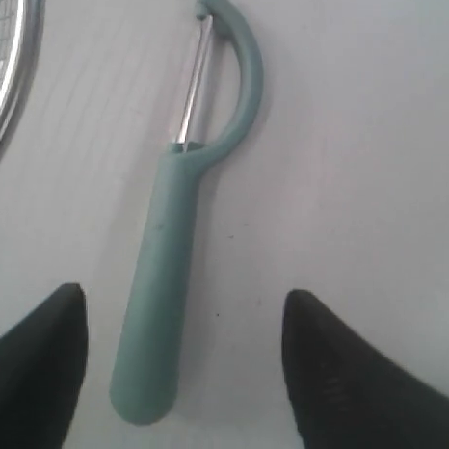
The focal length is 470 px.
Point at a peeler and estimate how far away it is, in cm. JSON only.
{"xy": [145, 372], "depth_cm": 17.0}
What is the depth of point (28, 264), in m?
0.18
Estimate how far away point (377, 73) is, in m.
0.20
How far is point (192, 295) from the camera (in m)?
0.19
